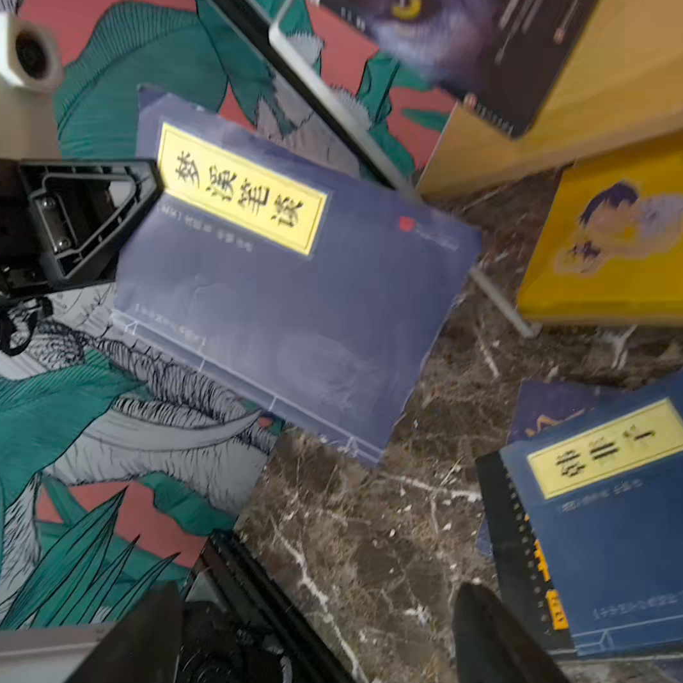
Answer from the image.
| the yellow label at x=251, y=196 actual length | 9.3 centimetres |
